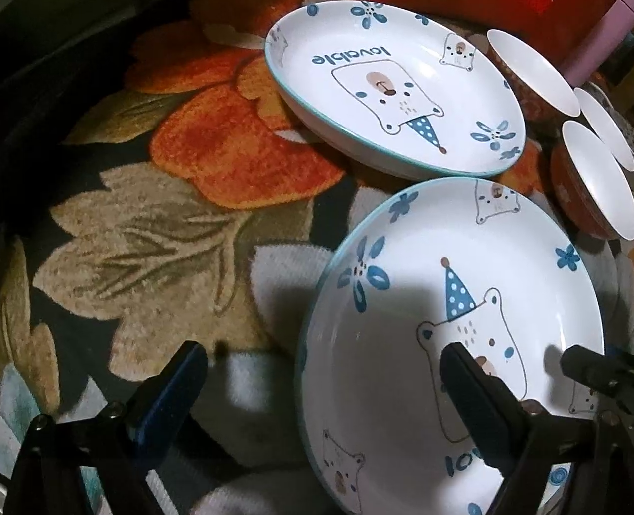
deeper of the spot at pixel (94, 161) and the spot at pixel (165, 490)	The spot at pixel (94, 161)
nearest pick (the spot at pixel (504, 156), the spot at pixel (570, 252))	The spot at pixel (570, 252)
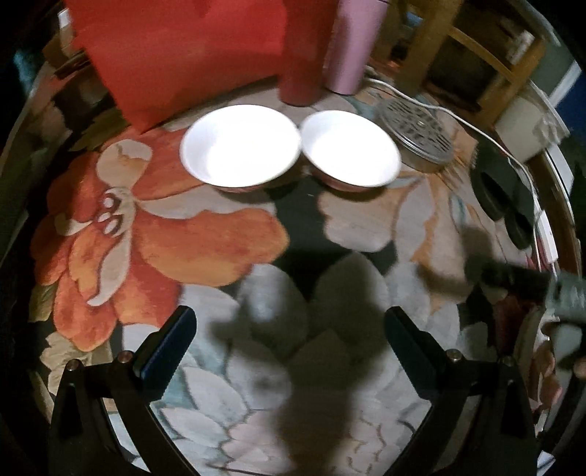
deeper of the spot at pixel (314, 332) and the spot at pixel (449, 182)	The spot at pixel (449, 182)
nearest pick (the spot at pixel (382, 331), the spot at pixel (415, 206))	The spot at pixel (382, 331)
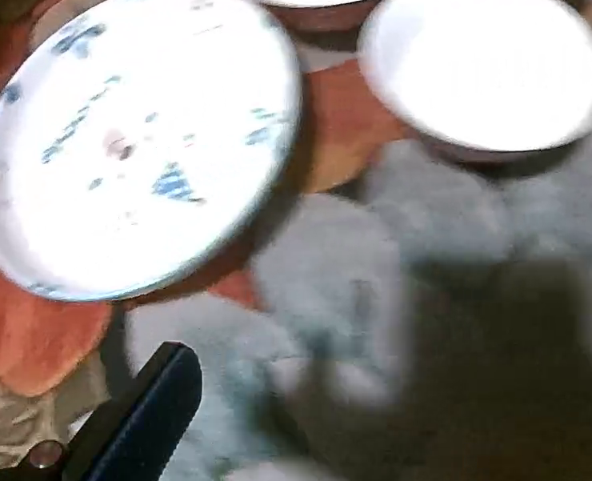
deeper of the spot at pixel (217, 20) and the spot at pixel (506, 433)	The spot at pixel (217, 20)
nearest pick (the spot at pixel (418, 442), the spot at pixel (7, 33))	The spot at pixel (418, 442)
